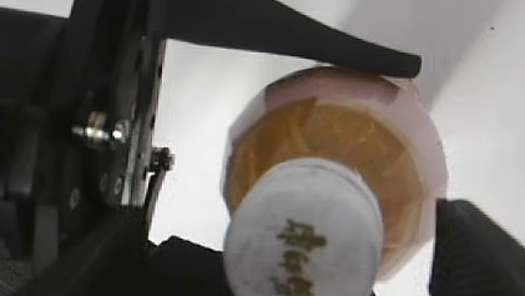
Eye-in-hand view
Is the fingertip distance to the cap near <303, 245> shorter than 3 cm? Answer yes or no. yes
